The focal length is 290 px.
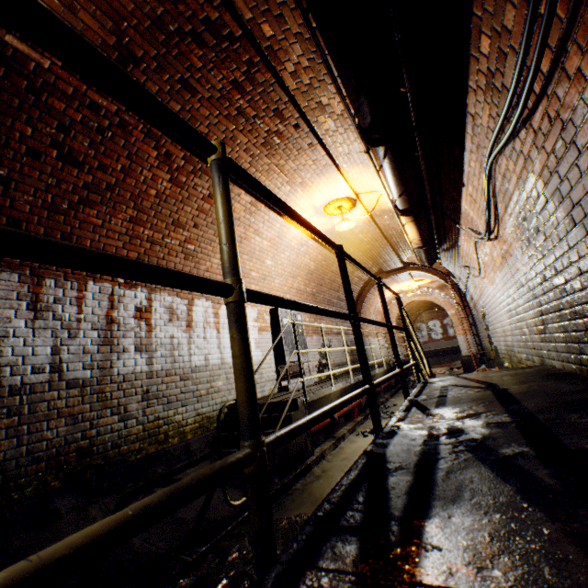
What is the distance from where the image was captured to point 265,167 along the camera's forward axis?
5039mm

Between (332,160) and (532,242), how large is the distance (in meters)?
3.43

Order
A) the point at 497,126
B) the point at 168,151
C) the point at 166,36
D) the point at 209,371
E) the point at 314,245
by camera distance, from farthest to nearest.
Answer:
the point at 314,245
the point at 209,371
the point at 168,151
the point at 166,36
the point at 497,126

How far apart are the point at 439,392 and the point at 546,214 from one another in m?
1.74

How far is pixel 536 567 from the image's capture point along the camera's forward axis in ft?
1.92

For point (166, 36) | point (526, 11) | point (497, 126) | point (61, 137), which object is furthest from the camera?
point (61, 137)

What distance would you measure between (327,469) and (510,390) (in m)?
2.77

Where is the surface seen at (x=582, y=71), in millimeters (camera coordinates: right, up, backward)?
(1303, 1008, -1330)

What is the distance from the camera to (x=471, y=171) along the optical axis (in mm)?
3488

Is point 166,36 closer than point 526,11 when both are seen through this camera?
No

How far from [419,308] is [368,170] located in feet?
82.9

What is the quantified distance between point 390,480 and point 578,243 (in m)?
1.92

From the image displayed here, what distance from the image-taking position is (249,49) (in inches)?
122

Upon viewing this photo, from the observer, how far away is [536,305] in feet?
10.2

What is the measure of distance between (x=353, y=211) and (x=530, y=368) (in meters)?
4.70

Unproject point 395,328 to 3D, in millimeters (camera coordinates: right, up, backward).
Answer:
(1140, -387, -3301)

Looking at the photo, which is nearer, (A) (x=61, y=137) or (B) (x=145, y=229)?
(A) (x=61, y=137)

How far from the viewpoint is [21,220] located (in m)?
3.05

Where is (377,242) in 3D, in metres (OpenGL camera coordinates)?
(2.56, 1.60, -9.05)

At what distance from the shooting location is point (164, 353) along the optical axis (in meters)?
4.31

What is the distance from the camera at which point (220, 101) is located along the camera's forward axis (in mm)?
3623

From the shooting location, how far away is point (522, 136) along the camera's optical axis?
210 cm

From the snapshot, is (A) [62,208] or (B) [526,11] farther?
(A) [62,208]
